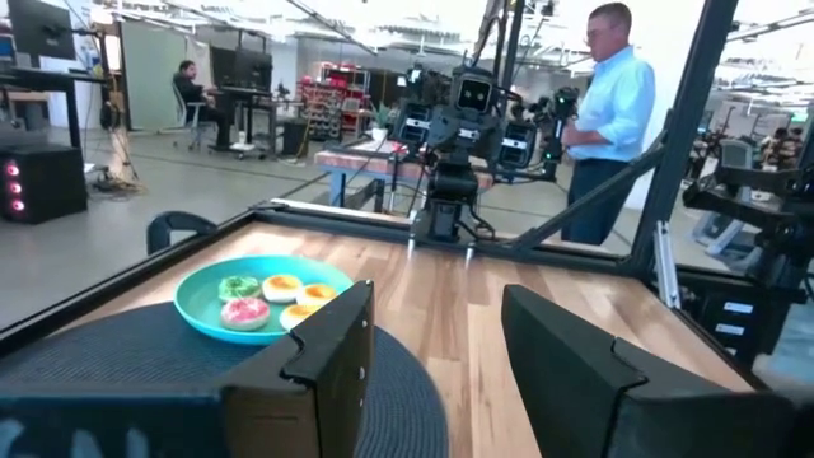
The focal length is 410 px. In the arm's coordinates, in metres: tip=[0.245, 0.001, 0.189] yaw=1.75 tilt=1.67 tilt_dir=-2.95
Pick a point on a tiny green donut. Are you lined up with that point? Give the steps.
Tiny green donut: at (238, 286)
Where the gripper would land if lowered straight down: below the image
Error right in the image: about -0.201 m
Error up in the image: about 0.364 m
Image right, in the arm's axes = (cos(yaw), sin(yaw)) = (cos(1.75), sin(1.75)) = (-0.178, 0.984)
Image up, in the arm's axes = (-sin(yaw), cos(yaw)) = (-0.984, -0.178)
Move = error right * image right + error up * image up = -0.201 * (-0.178, 0.984) + 0.364 * (-0.984, -0.178) = (-0.322, -0.263) m
New position = tip + move = (0.245, 0.001) + (-0.322, -0.263) = (-0.077, -0.262) m
Distance to move = sqrt((-0.322)^2 + (-0.263)^2) = 0.416 m
Lined up (within 0.02 m)? 0.416 >= 0.02, so no
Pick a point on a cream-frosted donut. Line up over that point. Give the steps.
Cream-frosted donut: at (281, 285)
Where the gripper would land if lowered straight down: below the image
Error right in the image: about -0.154 m
Error up in the image: about 0.382 m
Image right, in the arm's axes = (cos(yaw), sin(yaw)) = (cos(1.75), sin(1.75)) = (-0.178, 0.984)
Image up, in the arm's axes = (-sin(yaw), cos(yaw)) = (-0.984, -0.178)
Move = error right * image right + error up * image up = -0.154 * (-0.178, 0.984) + 0.382 * (-0.984, -0.178) = (-0.348, -0.220) m
New position = tip + move = (0.245, 0.001) + (-0.348, -0.220) = (-0.103, -0.219) m
Distance to move = sqrt((-0.348)^2 + (-0.220)^2) = 0.412 m
Lined up before the move (within 0.02 m)? 0.412 >= 0.02, so no
